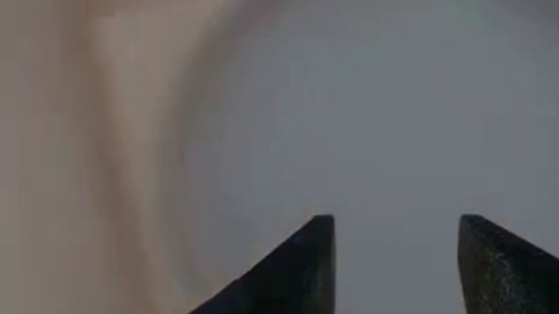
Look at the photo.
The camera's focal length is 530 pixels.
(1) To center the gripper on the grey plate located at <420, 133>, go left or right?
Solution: Right
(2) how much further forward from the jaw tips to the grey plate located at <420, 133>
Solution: 10.6 cm
